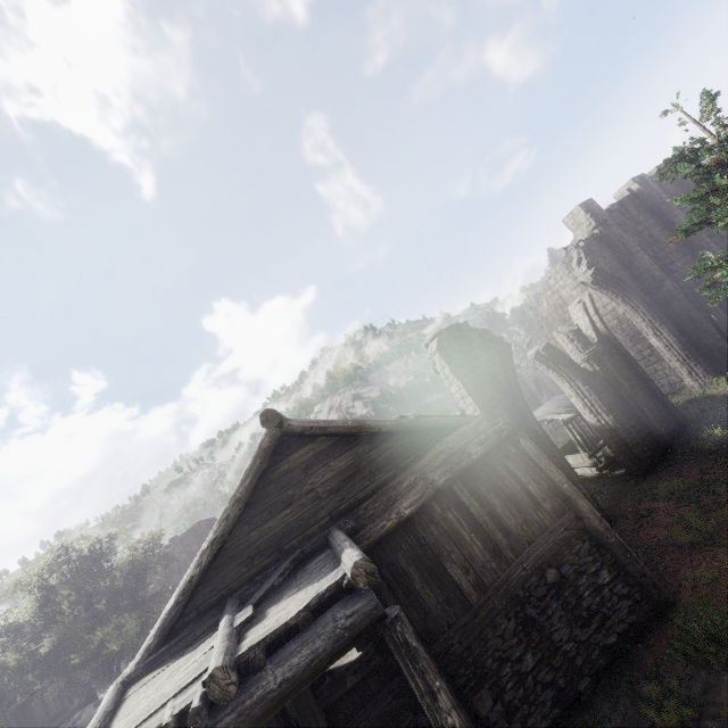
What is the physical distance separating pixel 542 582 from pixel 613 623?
5.27 ft

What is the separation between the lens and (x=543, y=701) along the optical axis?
696 cm

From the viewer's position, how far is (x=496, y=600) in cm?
748

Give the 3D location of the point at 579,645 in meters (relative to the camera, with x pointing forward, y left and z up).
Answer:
(7.39, -4.38, -5.72)

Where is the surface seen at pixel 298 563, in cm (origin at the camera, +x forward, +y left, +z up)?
(731, 131, -401)

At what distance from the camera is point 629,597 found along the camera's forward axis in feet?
25.6

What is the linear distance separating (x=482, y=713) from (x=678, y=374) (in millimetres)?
18973

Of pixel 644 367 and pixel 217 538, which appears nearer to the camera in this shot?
pixel 217 538

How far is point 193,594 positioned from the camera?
23.0 feet

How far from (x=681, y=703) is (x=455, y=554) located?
3.95 metres

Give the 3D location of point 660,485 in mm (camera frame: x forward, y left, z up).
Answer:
(12523, -10195, -4168)

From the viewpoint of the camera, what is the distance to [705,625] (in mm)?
6441

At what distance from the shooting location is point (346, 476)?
8.10 m

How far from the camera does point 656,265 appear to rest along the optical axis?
66.2 feet

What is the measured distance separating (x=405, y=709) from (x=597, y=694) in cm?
364

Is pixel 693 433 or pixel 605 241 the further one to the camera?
pixel 605 241

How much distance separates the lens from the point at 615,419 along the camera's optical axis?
14.2 m

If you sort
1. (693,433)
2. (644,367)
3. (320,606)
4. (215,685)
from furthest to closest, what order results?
(644,367) → (693,433) → (320,606) → (215,685)

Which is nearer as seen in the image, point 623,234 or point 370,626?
point 370,626

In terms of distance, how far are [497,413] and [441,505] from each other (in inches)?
213

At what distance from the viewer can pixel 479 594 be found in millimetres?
7512

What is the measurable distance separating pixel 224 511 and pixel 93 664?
735 inches

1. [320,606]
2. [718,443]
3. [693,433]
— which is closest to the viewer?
[320,606]
